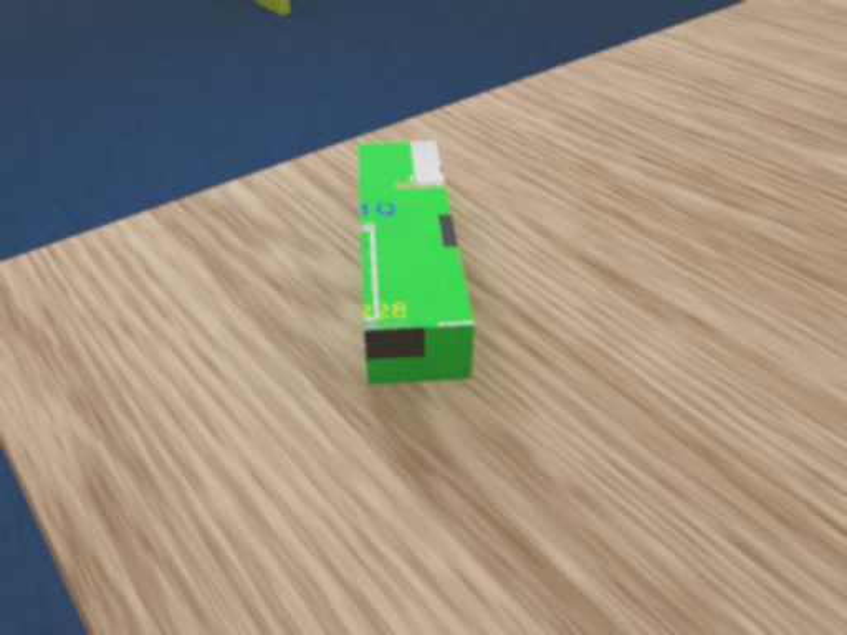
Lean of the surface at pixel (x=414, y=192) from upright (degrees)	90
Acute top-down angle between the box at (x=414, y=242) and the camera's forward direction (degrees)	5
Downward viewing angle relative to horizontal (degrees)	41
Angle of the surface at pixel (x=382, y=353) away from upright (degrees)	0
